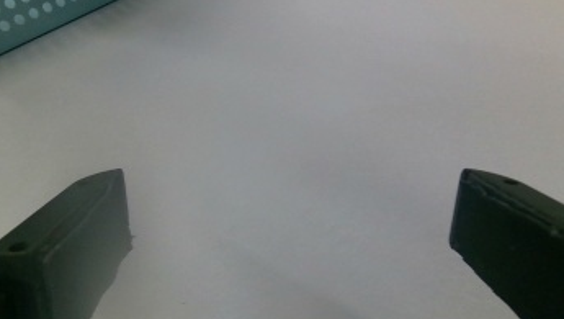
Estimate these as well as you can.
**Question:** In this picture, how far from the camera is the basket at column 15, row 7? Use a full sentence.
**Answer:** From where the picture was taken, the basket at column 15, row 7 is about 12.4 inches away.

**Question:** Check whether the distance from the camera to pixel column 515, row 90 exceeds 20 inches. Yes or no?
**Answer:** no

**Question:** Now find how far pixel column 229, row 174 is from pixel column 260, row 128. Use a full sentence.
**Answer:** The vector from pixel column 260, row 128 to pixel column 229, row 174 has a length of 1.6 inches.

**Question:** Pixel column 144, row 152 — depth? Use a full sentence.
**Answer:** The distance between the camera and pixel column 144, row 152 comes out to 8.4 inches.

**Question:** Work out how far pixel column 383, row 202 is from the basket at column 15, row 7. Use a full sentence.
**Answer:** The 3D distance between pixel column 383, row 202 and the basket at column 15, row 7 comes to 14.5 inches.

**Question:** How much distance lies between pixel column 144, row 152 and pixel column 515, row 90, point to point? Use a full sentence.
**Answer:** The straight-line distance between pixel column 144, row 152 and pixel column 515, row 90 is 9.2 inches.

